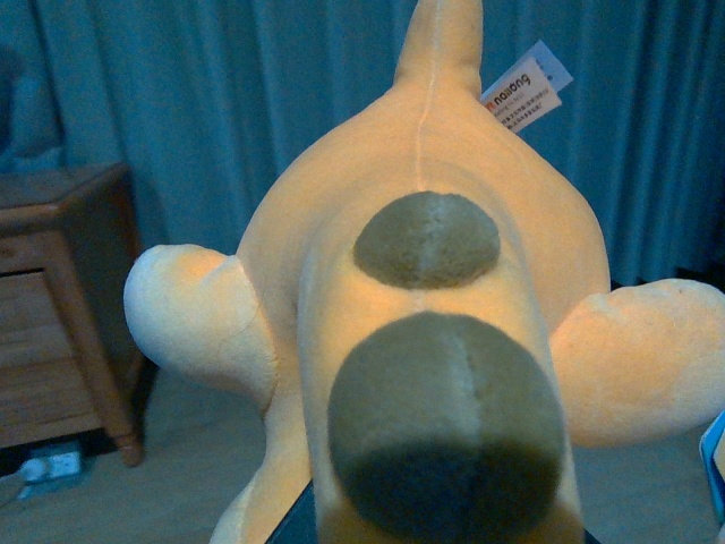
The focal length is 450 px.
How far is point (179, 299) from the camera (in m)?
0.125
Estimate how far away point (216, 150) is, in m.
0.968
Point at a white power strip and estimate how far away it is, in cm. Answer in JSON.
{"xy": [47, 464], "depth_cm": 82.1}
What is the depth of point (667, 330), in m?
0.104
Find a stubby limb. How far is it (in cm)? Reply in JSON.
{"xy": [192, 306], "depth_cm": 12.3}
